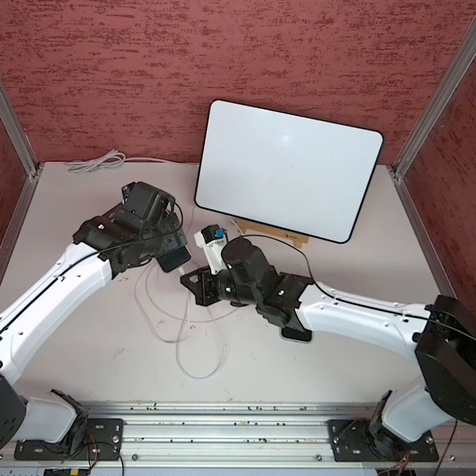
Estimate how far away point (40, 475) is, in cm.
71.7
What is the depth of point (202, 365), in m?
0.841
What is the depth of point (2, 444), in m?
0.439
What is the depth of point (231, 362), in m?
0.854
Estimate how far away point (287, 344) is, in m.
0.878
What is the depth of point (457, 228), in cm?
100.4
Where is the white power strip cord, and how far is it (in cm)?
(113, 156), 121.2 cm
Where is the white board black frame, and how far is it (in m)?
(296, 173), 0.918 m
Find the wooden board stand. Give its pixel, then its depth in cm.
(298, 241), 102.2 cm
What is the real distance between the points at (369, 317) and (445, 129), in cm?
79.5
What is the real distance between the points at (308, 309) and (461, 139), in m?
0.737
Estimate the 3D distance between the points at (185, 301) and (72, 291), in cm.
48.8
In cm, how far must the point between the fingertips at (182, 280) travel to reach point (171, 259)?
5.0
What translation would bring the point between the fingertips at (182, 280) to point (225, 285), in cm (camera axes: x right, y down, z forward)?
8.3, -1.2, -10.6
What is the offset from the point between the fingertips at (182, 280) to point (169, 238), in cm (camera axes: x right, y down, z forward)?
-2.0, -10.0, -10.1
